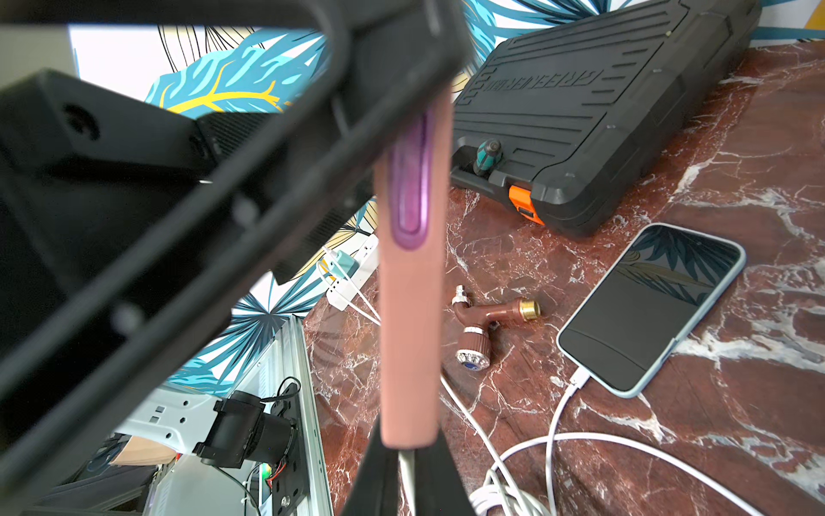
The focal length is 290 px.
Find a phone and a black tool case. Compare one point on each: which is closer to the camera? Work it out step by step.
Phone: pixel (677, 267), depth: about 25.6 cm
Black tool case: pixel (585, 92), depth: about 33.9 cm
Depths: 25.6 < 33.9
Closer: phone
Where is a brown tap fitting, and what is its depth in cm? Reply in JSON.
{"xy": [522, 308], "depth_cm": 31.6}
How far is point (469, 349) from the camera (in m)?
0.32
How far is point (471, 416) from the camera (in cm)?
31.2
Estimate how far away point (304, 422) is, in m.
0.49
